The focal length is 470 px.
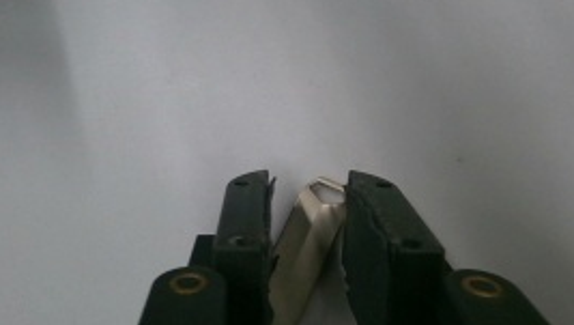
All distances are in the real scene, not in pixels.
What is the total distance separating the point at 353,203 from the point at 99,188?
2.71 inches

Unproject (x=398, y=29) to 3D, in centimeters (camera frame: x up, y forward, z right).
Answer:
(3.7, 13.4, 3.1)

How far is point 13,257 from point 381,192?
9.2cm

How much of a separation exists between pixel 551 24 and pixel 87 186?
0.438ft

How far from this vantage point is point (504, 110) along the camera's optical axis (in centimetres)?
12.5

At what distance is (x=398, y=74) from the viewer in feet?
0.42

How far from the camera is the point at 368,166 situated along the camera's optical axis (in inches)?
4.74

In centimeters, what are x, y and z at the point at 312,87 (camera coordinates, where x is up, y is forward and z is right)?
(2.0, 12.8, 0.7)

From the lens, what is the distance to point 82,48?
13.3 cm

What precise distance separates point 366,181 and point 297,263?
0.02m

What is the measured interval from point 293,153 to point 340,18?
43 millimetres

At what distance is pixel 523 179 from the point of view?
119mm

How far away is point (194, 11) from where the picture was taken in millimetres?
137

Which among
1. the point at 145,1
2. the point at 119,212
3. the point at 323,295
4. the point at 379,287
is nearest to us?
the point at 379,287

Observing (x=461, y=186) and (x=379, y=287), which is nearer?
(x=379, y=287)

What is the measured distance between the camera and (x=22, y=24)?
0.446 feet

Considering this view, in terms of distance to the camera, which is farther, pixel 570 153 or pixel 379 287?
pixel 570 153

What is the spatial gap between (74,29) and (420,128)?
10.3 cm

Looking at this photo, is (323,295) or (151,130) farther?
(151,130)

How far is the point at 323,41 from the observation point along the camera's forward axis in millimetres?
133

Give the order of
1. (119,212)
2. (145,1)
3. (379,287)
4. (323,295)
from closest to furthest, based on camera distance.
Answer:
(379,287)
(323,295)
(119,212)
(145,1)

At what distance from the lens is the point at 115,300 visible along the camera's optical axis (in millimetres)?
110

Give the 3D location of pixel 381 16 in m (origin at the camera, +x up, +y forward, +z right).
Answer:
(0.042, 0.136, 0.027)
